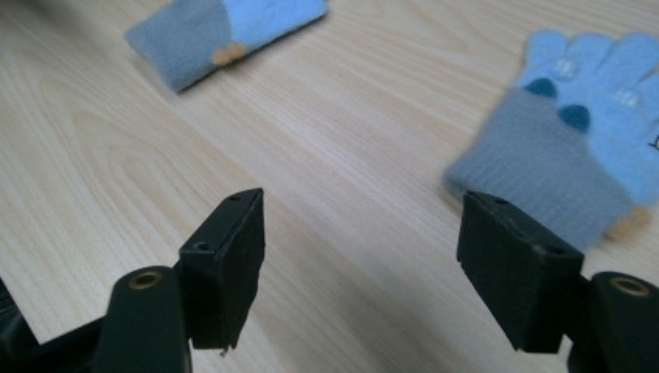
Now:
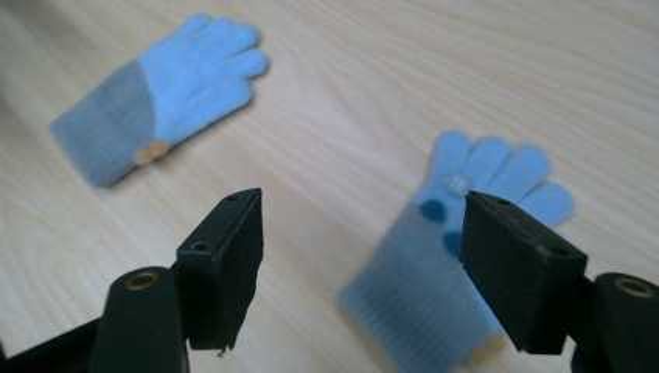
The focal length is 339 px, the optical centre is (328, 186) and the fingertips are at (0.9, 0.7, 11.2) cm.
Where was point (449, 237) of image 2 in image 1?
[565, 111]
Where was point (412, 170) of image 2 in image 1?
[503, 67]
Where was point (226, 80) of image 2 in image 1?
out of view
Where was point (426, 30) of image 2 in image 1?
out of view
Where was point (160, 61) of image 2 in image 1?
out of view
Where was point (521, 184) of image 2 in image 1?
[635, 67]
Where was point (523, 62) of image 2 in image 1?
out of view
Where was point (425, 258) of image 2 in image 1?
[538, 135]
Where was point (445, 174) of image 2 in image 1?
[546, 61]
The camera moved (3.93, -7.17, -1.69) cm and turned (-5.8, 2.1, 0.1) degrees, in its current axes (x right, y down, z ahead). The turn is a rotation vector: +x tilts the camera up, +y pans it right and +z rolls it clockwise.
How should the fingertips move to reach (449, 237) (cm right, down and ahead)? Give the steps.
Match in image 1: (565, 111)
Lens distortion: small
Corrected for the turn = (565, 111) rotated by (5.8, -2.1, -0.1) degrees = (553, 76)
Disparity in y = 76 - 237 = -161 px
Pixels from centre = 76 - 186 = -110 px
Depth = (focal length · move down - pixels from centre · move ahead) / disparity = (339 · (-7.17) - (-110) · (-1.69)) / (-161) = (-2430.63 - 185.9) / (-161) = -2616.53 / (-161) = 16.3 cm
Right of the camera = (x - centre x) · depth / focal length = (449 - 328) · 16.3 / 339 = 5.8 cm
Down from the camera = (y - centre y) · depth / focal length = (237 - 186) · 16.3 / 339 = 2.5 cm
From the fingertips = (right, down, depth) - fingertips = (5.8, 2.5, 16.3) - (0.9, 0.7, 11.2) = (4.9, 1.8, 5.1) cm
Would the fingertips close on that exact spot? no
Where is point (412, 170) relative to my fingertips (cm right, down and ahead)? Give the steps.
Match in image 1: (503, 67)
Lens distortion: small
Corrected for the turn = (503, 67) rotated by (5.8, -2.1, -0.1) degrees = (494, 29)
Disparity in y = 29 - 170 = -141 px
Pixels from centre = 29 - 186 = -157 px
Depth = (focal length · move down - pixels from centre · move ahead) / disparity = (339 · (-7.17) - (-157) · (-1.69)) / (-141) = (-2430.63 - 265.33) / (-141) = -2695.96 / (-141) = 19.1 cm
Right of the camera = (x - centre x) · depth / focal length = (412 - 328) · 19.1 / 339 = 4.7 cm
Down from the camera = (y - centre y) · depth / focal length = (170 - 186) · 19.1 / 339 = -0.9 cm
From the fingertips = (right, down, depth) - fingertips = (4.7, -0.9, 19.1) - (0.9, 0.7, 11.2) = (3.8, -1.6, 7.9) cm
Would the fingertips close on that exact spot? no
